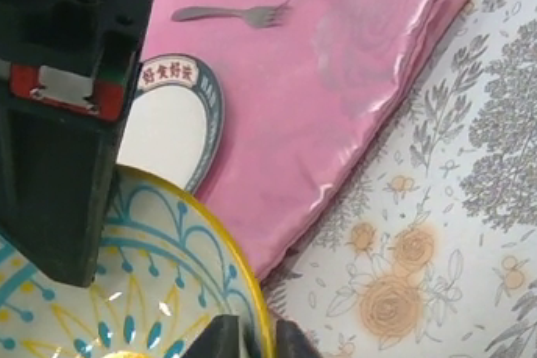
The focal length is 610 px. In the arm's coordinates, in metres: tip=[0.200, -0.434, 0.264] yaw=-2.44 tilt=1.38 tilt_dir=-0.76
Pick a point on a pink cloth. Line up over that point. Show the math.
Pink cloth: at (312, 85)
Spot straight below the gripper: (255, 333)
Error right in the image ~ -0.080 m (measured parallel to the ground, though from here the point appears right of the landing spot)
Error up in the image ~ 0.297 m
Image right, in the arm's axes = (cos(yaw), sin(yaw)) = (cos(-2.44), sin(-2.44)) = (-0.764, -0.645)
Image up, in the arm's axes = (-sin(yaw), cos(yaw)) = (0.645, -0.764)
Move = error right * image right + error up * image up = -0.080 * (-0.764, -0.645) + 0.297 * (0.645, -0.764) = (0.253, -0.175) m
Target = tip + move = (0.200, -0.434) + (0.253, -0.175) = (0.453, -0.609) m
Length of the move = sqrt(0.253**2 + (-0.175)**2) = 0.308 m
Lined up to begin with (within 0.02 m)? 0.308 >= 0.02, so no
